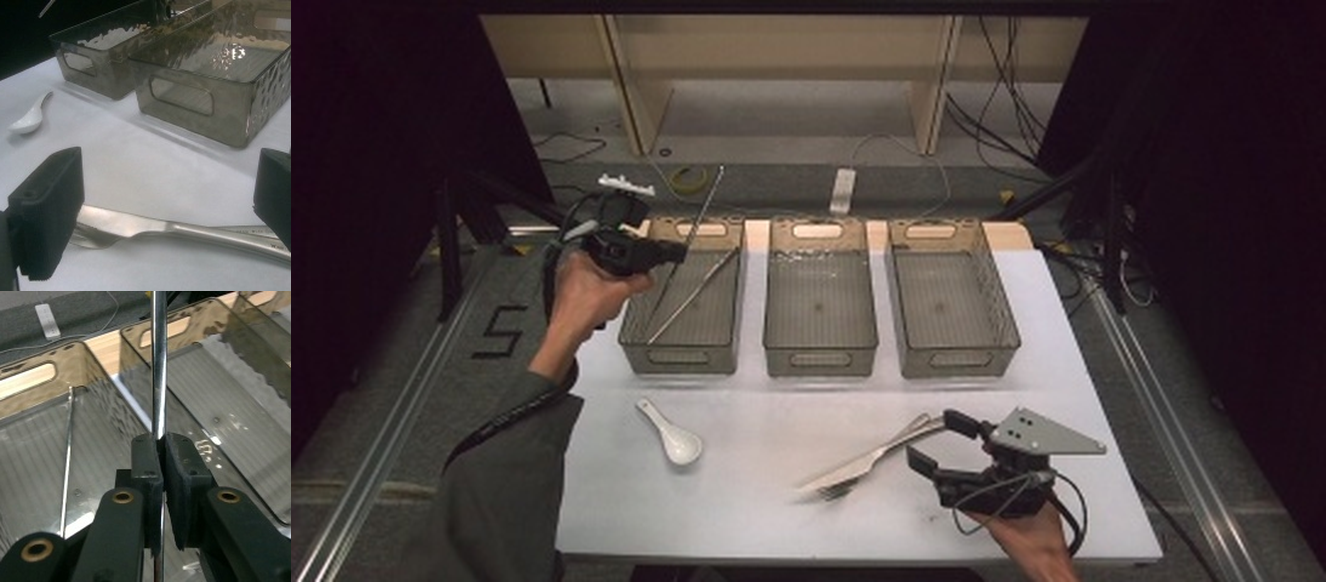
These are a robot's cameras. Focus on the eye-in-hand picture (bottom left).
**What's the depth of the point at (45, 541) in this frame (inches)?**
Depth: 2 inches.

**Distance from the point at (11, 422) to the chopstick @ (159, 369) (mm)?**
Straight line: 272 millimeters.

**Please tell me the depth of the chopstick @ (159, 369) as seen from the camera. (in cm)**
It's about 9 centimeters away.

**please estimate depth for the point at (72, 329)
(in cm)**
Roughly 134 centimeters from the viewpoint.

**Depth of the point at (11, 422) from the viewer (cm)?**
I'd say 31 centimeters.

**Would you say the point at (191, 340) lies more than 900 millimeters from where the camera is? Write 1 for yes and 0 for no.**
0

